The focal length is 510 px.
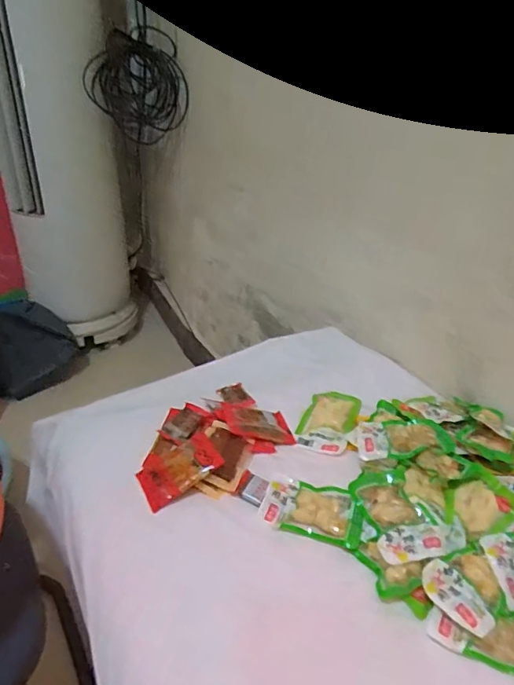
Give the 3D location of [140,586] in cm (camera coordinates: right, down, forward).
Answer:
(-12.7, 26.5, 55.3)

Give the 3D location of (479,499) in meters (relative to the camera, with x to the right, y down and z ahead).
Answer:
(0.283, 0.200, 0.649)

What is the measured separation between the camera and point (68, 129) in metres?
1.564

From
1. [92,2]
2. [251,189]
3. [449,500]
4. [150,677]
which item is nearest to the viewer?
[150,677]

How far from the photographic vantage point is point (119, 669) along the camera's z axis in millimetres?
508

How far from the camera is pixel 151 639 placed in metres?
0.518

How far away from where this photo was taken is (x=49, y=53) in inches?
56.97

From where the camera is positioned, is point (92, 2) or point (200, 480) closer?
point (200, 480)

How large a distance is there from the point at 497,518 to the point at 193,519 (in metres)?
0.379

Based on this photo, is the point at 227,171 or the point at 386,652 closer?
the point at 386,652

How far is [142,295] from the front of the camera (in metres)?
1.963

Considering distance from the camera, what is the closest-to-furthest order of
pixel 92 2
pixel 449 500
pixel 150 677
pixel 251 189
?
pixel 150 677 < pixel 449 500 < pixel 251 189 < pixel 92 2

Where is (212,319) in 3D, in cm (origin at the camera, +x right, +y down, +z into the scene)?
(-14.1, -7.3, 161.4)

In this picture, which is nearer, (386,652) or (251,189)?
(386,652)

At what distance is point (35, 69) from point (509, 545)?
5.253ft

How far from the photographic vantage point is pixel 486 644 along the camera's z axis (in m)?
0.503

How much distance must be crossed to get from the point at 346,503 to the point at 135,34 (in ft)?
4.813

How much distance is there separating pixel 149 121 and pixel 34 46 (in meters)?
0.364

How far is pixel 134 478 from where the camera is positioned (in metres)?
0.681

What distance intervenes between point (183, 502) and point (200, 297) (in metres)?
1.144

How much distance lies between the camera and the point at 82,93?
155.0cm

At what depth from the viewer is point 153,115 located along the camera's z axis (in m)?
1.602

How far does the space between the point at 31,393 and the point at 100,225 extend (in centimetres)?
60.9
